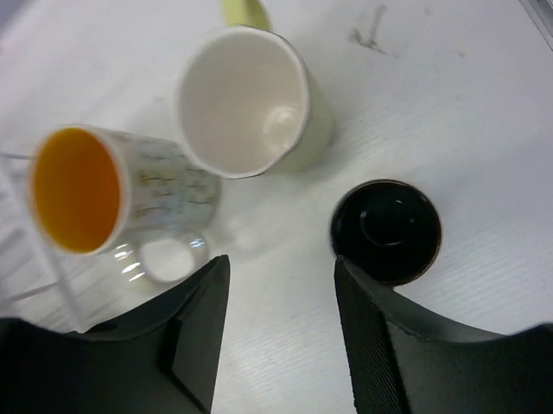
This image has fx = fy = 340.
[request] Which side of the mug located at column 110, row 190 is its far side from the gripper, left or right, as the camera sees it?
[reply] left
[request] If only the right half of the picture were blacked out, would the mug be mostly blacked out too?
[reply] no
